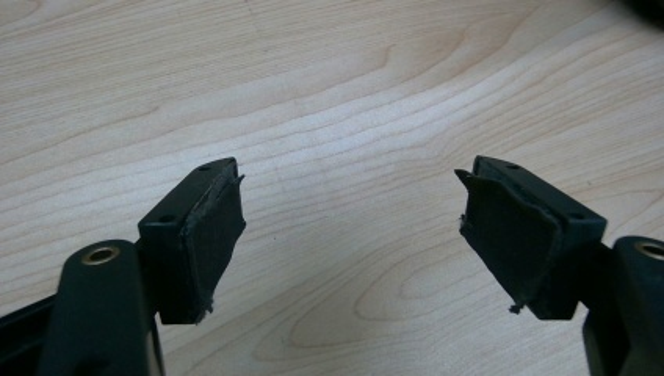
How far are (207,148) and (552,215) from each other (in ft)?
0.485

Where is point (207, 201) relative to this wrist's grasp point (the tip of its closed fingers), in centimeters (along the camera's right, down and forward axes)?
(-3.6, 0.8, -2.3)

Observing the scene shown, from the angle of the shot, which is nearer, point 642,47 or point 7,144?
point 7,144

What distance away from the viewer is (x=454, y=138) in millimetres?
181

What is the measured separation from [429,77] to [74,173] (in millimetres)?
190

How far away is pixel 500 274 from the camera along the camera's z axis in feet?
0.304

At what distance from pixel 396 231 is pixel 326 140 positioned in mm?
58

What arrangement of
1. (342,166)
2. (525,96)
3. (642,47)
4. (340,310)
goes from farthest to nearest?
(642,47)
(525,96)
(342,166)
(340,310)

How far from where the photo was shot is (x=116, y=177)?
0.526 feet

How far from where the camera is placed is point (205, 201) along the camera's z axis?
8.3 centimetres

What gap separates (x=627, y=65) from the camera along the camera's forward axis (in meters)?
0.209

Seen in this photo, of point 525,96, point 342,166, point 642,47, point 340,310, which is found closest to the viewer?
point 340,310

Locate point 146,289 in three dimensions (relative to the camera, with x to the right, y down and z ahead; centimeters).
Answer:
(-3.6, 2.0, 6.6)

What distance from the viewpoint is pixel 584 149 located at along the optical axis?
0.184 meters

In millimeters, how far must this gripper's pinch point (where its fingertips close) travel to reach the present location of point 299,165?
65

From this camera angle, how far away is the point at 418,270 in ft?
0.505

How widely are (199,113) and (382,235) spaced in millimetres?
112

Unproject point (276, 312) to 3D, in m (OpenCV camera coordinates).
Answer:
(-0.024, 0.053, 0.143)

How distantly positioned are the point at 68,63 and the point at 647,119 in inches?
12.80

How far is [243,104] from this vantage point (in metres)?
0.180

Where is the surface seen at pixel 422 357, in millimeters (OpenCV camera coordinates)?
(37, 71, 141)

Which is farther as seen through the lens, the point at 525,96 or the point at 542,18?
the point at 542,18

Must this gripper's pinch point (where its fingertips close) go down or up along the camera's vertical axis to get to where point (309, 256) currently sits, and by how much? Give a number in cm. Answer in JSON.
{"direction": "down", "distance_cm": 3.5}

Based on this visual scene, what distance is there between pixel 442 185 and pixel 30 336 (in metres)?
0.157

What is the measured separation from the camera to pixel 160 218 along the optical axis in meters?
0.074

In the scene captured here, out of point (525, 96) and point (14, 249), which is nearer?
point (14, 249)

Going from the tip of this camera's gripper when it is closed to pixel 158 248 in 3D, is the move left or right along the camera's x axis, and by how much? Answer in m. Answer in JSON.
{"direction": "left", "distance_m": 0.042}
